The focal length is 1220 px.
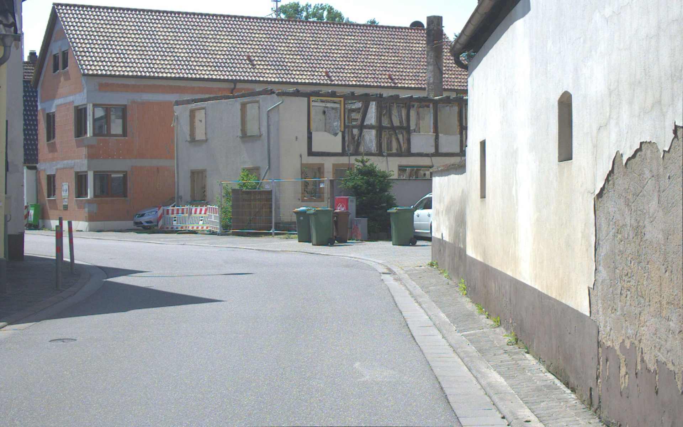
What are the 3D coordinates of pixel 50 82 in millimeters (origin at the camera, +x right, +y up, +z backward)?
(-14502, 6301, -61218)

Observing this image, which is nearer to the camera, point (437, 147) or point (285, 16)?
point (437, 147)

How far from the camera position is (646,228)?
6.54 m

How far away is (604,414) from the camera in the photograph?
25.3 ft

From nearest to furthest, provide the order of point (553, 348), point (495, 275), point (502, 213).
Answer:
point (553, 348) < point (502, 213) < point (495, 275)

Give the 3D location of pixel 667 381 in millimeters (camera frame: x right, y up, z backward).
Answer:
(1630, -852, -6053)

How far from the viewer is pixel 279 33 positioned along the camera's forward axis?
61.7 m

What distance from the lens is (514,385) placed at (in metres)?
9.35

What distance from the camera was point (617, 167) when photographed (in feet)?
23.9

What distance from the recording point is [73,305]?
55.4 feet

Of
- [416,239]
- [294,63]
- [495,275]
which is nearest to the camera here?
[495,275]

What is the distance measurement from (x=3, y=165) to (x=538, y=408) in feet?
39.3

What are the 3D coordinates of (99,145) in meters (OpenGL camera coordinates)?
(-10.75, 2.83, -54.57)

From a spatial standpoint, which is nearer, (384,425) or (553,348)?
(384,425)

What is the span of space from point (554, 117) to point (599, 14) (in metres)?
2.00

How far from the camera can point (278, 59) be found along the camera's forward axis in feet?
195

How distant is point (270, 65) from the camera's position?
59.0 meters

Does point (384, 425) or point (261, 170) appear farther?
point (261, 170)

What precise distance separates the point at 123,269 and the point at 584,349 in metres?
16.7

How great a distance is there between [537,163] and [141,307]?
23.3ft

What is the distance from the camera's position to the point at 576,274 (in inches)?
344

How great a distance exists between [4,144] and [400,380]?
10325 mm

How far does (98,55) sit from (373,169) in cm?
2061
